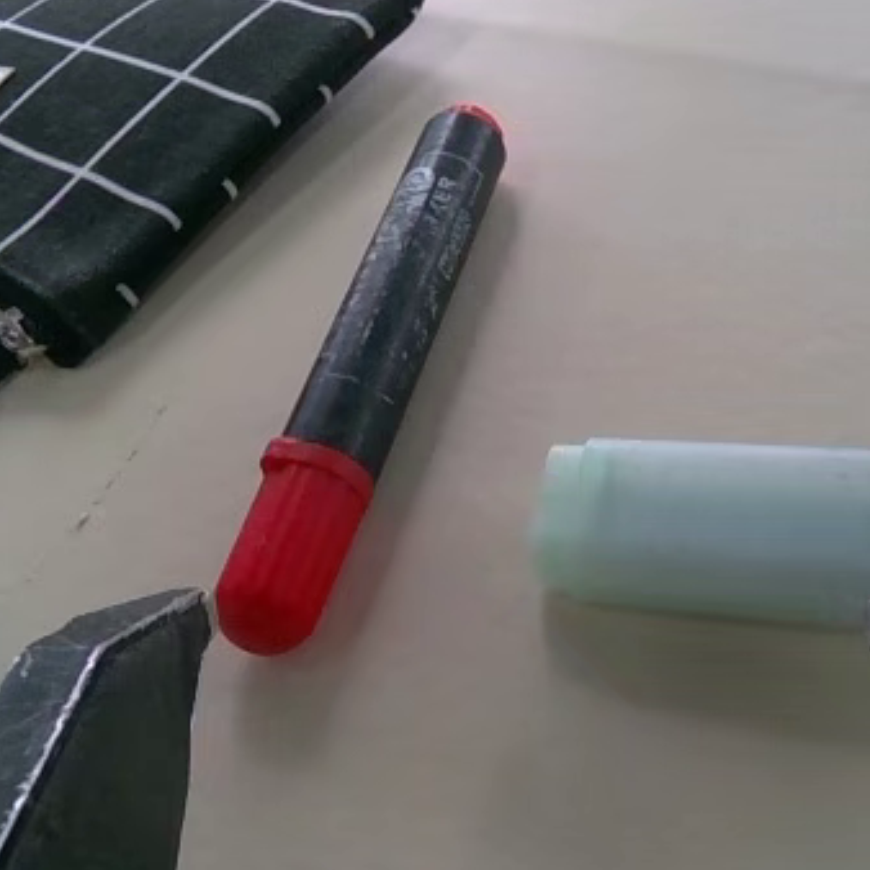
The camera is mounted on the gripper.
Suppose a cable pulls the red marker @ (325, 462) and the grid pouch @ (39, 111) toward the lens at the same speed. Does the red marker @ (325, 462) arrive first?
yes
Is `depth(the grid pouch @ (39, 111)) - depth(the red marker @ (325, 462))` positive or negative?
positive
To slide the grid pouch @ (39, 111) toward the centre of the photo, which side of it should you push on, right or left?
left
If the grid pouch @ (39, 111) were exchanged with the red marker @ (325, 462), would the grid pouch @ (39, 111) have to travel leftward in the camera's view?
no
